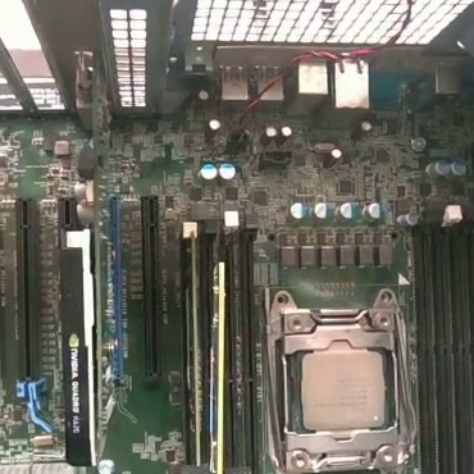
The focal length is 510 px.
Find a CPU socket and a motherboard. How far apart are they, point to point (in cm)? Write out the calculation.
CPU socket: pixel (341, 415), depth ~ 25.8 cm
Motherboard: pixel (138, 308), depth ~ 25.8 cm
Offset across the image ~ 11.6 cm
Depth offset = 25.8 - 25.8 = 0.0 cm
Straight-line distance = sqrt(offset across the image**2 + depth offset**2) = sqrt(11.6**2 + 0.0**2) = 11.6 cm
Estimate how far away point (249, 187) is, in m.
0.26
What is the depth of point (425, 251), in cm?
26.8
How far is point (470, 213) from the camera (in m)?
0.26
